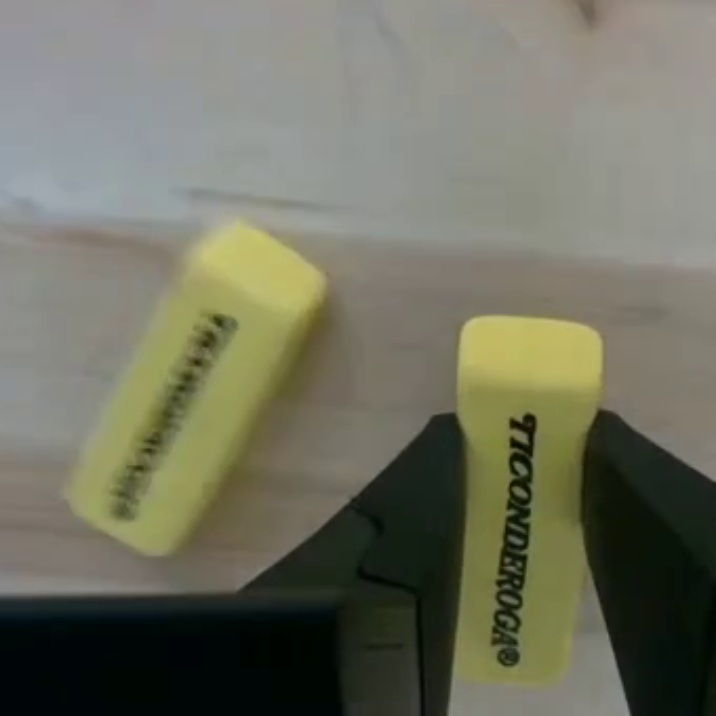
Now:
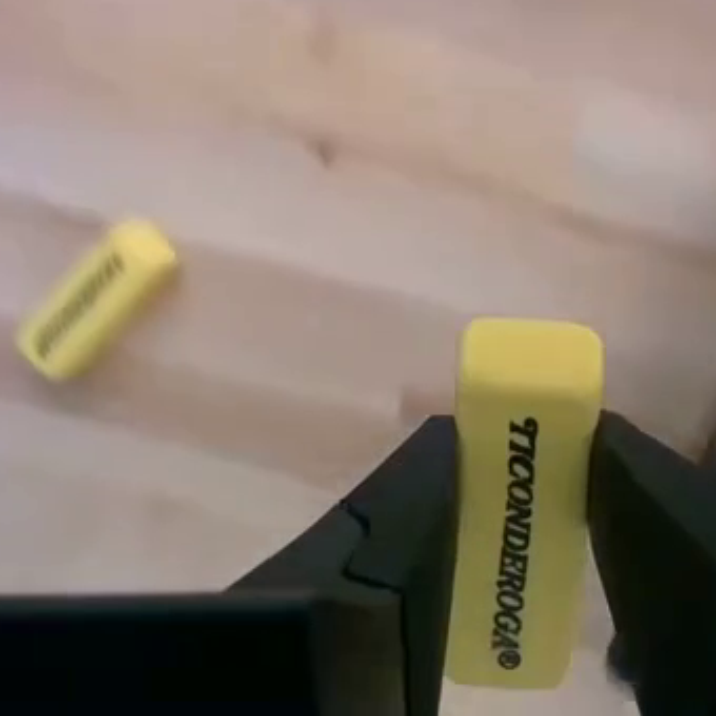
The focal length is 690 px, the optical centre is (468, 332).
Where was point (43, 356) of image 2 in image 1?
[124, 516]
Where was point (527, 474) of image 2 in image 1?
moved
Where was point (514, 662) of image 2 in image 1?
moved
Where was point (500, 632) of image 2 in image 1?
moved
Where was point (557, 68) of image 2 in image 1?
out of view
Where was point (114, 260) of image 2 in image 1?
[214, 317]
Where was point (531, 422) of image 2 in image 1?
moved
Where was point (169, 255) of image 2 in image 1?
[314, 284]
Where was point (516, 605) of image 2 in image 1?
moved
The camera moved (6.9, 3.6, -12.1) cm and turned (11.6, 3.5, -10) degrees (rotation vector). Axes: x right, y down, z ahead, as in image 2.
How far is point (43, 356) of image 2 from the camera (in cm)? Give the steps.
In image 1: (124, 516)
Lens distortion: small
With the camera's turn undone = (124, 516) rotated by (-11.6, -3.5, 10) degrees = (-1, 610)
Disparity in y = 610 - 356 = 254 px
Pixels from centre = 610 - 332 = 278 px
Depth = (focal length * move down - pixels from centre * move ahead) / disparity = (690 * 3.6 - 278 * (-12.1)) / 254 = (2484 - (-3363.8)) / 254 = 5847.8 / 254 = 23.0 cm
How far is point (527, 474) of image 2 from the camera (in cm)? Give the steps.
In image 1: it moved, so can't triangulate
Depth by eye ≈ 9.9 cm
